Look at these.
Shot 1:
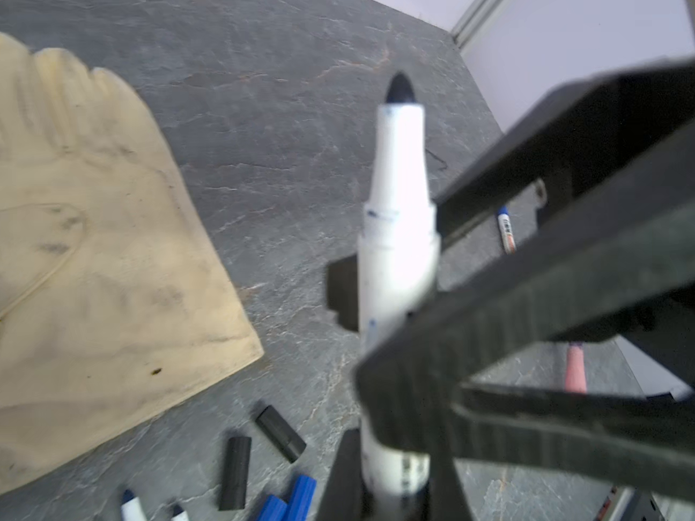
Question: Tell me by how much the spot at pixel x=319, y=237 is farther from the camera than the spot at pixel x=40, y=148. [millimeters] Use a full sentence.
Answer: Relative to the spot at pixel x=40, y=148, the spot at pixel x=319, y=237 is further back by 86 mm.

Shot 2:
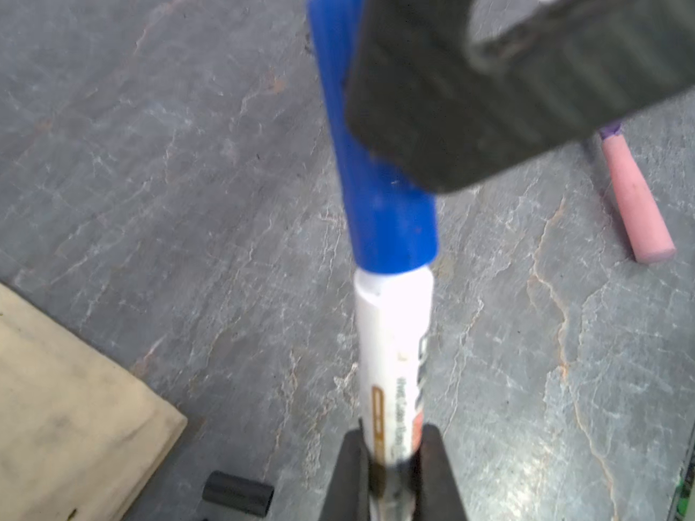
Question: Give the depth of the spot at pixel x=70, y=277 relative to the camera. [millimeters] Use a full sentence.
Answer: The distance from the camera to the spot at pixel x=70, y=277 comes out to 257 mm.

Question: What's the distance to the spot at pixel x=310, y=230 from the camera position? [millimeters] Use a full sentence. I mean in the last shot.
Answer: The depth at the spot at pixel x=310, y=230 is 271 mm.

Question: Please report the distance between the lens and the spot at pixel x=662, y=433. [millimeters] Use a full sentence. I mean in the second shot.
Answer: The distance from the camera to the spot at pixel x=662, y=433 is 215 mm.

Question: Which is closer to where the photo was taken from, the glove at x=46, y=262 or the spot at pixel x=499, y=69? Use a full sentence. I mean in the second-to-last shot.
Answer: Between the glove at x=46, y=262 and the spot at pixel x=499, y=69, the one more in the foreground is the glove at x=46, y=262.

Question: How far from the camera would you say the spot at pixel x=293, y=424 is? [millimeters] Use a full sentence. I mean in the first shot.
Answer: Relative to the camera, the spot at pixel x=293, y=424 sits at a depth of 251 mm.

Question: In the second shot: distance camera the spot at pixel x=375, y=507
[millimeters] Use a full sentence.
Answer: From the lens, the spot at pixel x=375, y=507 is about 78 mm away.

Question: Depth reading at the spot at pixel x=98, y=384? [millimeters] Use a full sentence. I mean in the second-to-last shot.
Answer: Measured from the camera, the spot at pixel x=98, y=384 is 207 mm away.

